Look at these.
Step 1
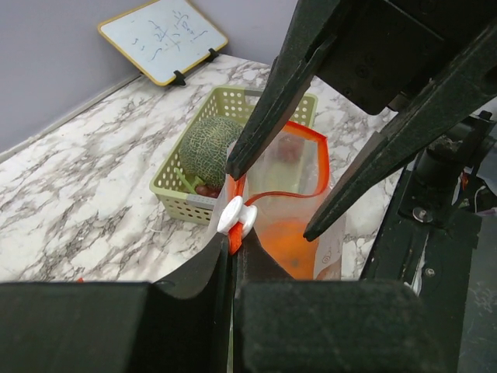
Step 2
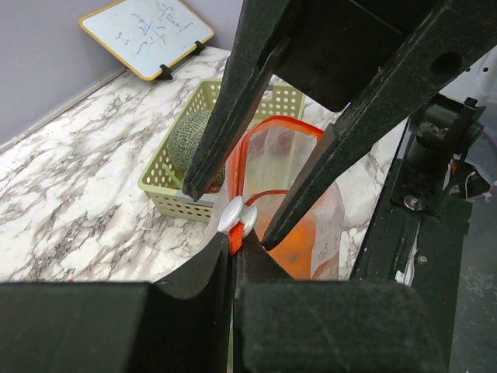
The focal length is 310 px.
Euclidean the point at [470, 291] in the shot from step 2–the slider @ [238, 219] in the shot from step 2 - 0.402 meters.
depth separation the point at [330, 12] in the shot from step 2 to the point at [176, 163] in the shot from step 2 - 0.351 meters.
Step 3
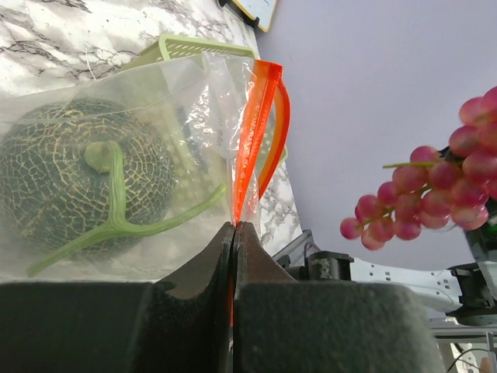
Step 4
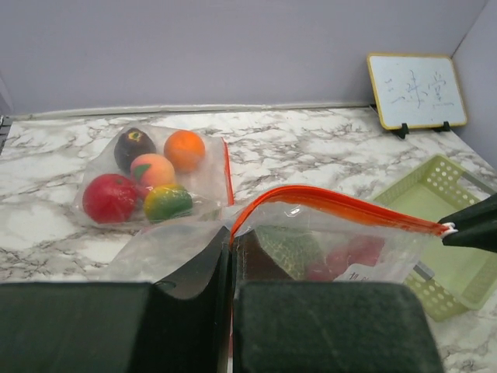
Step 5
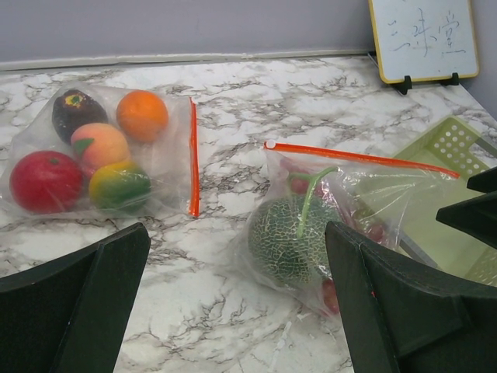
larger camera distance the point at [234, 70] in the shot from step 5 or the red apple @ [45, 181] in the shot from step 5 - The point at [234, 70] in the shot from step 5.
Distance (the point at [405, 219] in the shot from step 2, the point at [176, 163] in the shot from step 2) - 0.357 meters.
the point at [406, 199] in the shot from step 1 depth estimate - 0.492 meters.
